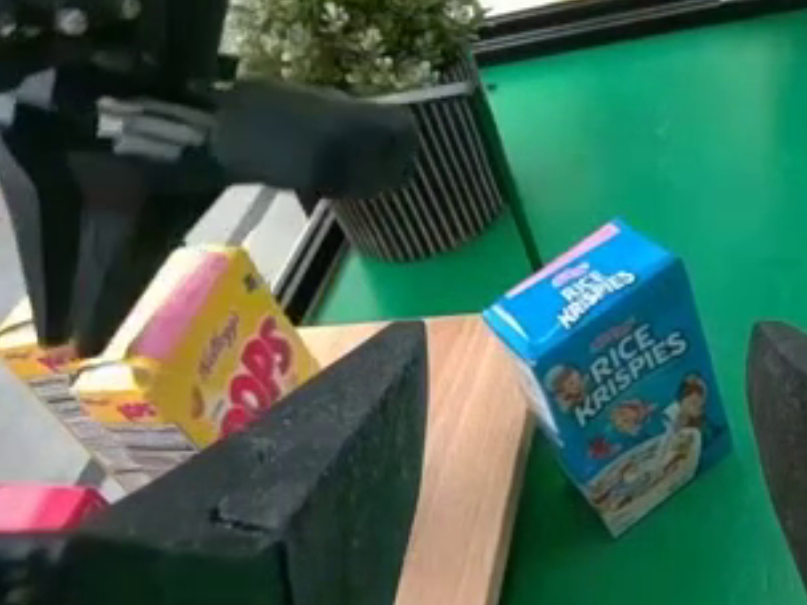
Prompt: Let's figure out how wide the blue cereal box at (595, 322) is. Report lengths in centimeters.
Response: 7.5

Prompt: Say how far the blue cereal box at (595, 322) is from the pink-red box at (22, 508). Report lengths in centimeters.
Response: 19.7

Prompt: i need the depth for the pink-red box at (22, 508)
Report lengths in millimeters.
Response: 261

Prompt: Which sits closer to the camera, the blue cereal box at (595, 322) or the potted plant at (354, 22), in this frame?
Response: blue cereal box

